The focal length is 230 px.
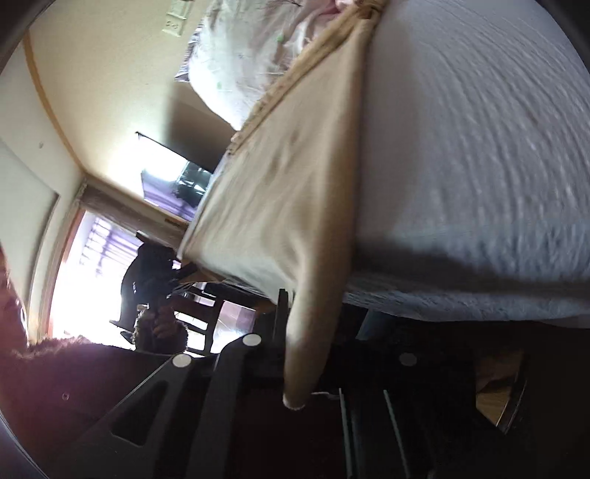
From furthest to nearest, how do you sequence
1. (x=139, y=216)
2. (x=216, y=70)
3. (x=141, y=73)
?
(x=139, y=216)
(x=141, y=73)
(x=216, y=70)

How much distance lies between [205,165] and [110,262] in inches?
172.54

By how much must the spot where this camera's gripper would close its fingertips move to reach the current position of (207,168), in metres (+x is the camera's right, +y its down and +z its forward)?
(-0.533, -0.472, 1.157)

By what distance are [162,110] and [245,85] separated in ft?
2.56

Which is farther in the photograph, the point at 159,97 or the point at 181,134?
the point at 181,134

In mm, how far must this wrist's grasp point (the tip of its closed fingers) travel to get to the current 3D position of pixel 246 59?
607

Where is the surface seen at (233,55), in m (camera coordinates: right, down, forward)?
(-0.161, -0.489, 0.443)

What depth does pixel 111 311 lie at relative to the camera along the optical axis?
359.8 cm

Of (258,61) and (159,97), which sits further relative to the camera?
(159,97)

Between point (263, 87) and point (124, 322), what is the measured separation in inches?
40.29

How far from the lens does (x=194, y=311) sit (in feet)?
1.31

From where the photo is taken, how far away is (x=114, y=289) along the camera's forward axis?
12.536ft

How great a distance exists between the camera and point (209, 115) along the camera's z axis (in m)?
0.95

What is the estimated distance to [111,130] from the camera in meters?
1.20

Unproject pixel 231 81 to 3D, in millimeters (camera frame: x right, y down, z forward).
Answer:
(-181, -457, 527)

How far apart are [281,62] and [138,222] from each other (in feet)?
14.01

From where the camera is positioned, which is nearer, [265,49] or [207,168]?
[265,49]

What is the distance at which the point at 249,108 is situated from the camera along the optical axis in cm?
60.9

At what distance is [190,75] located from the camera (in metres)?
0.62

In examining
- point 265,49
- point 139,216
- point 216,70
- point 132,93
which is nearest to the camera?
point 265,49

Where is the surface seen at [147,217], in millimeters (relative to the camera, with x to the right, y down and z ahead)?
(-2747, -402, 3629)

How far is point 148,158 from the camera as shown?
1194 mm

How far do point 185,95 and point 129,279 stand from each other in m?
0.88

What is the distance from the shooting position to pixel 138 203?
349.8 centimetres

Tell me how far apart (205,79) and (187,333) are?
73.7 centimetres
